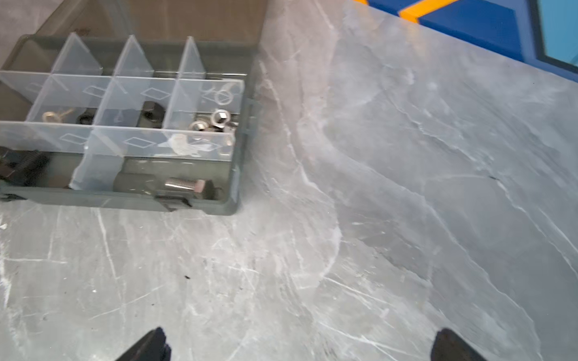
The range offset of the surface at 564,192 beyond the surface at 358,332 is 42mm.
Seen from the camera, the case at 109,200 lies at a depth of 280mm.
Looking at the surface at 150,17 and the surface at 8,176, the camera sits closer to the surface at 8,176.
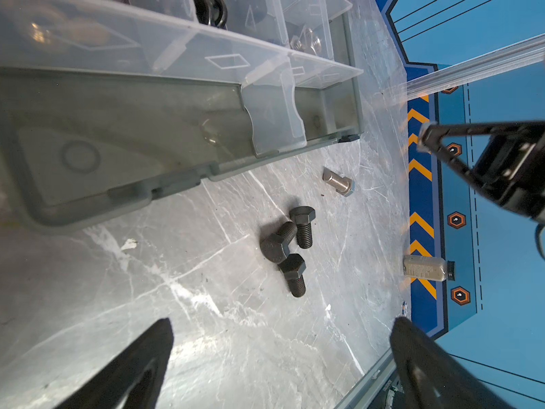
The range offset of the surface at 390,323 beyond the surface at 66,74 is 372mm.
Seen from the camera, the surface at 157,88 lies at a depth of 149mm.
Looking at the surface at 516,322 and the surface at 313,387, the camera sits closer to the surface at 313,387.
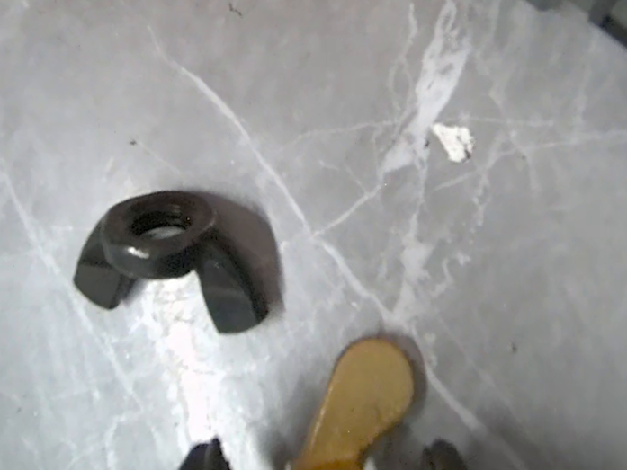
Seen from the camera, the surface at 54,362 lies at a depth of 131mm.
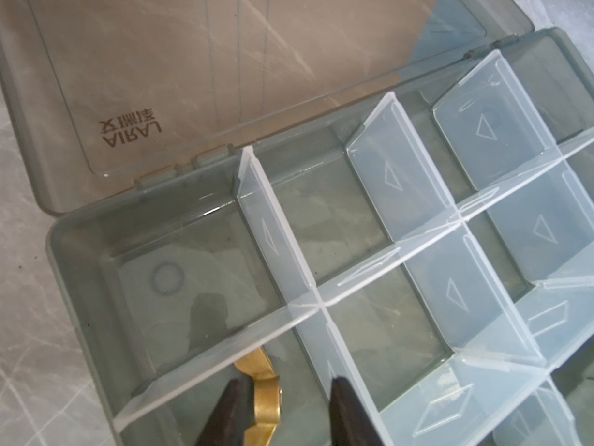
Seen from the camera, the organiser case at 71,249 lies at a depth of 116mm.
